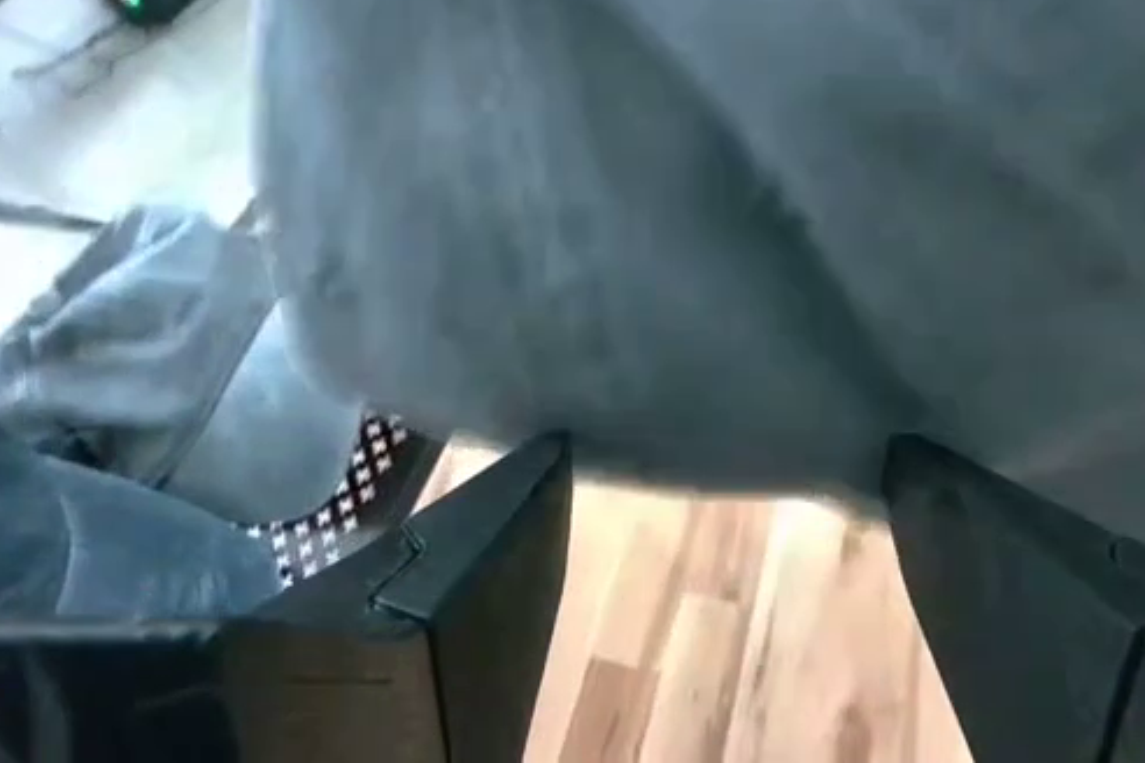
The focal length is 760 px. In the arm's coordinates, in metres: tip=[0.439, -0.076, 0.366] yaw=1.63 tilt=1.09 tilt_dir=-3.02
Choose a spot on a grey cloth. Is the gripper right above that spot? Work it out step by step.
Grey cloth: at (845, 203)
Spot straight below the gripper: (731, 482)
Gap right in the image ≈ 0.017 m
Gap up in the image ≈ 0.015 m
Image right, in the arm's axes = (cos(yaw), sin(yaw)) = (cos(1.63), sin(1.63)) = (-0.059, 0.998)
Image up, in the arm's axes = (-sin(yaw), cos(yaw)) = (-0.998, -0.059)
Move = gap right × image right + gap up × image up = 0.017 × (-0.059, 0.998) + 0.015 × (-0.998, -0.059) = (-0.016, 0.016) m
New position = tip + move = (0.439, -0.076) + (-0.016, 0.016) = (0.423, -0.060) m
Distance to move = √((-0.016)² + 0.016²) = 0.023 m
Lined up (within 0.02 m)? 0.023 ≥ 0.02, so no
